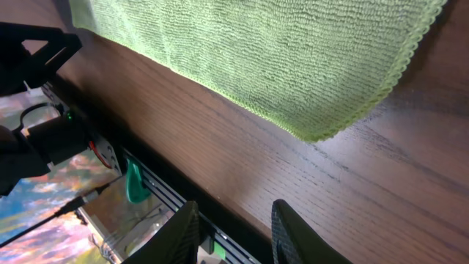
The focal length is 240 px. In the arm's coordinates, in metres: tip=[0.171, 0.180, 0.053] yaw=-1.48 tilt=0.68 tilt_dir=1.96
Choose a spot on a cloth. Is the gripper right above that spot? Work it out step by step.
Cloth: pixel (305, 59)
Going straight down, the gripper lands at: (303, 138)
Offset right in the image ≈ -0.008 m
Offset up in the image ≈ 0.044 m
Image right, in the arm's axes = (cos(yaw), sin(yaw)) = (cos(-1.48), sin(-1.48)) = (0.091, -0.996)
Image up, in the arm's axes = (-sin(yaw), cos(yaw)) = (0.996, 0.091)
Move = offset right × image right + offset up × image up = -0.008 × (0.091, -0.996) + 0.044 × (0.996, 0.091) = (0.043, 0.012) m
Target = tip + move = (0.171, 0.180) + (0.043, 0.012) = (0.214, 0.192) m
Length of the move = √(0.043² + 0.012²) = 0.045 m
Lined up (within 0.02 m)? 0.045 ≥ 0.02, so no
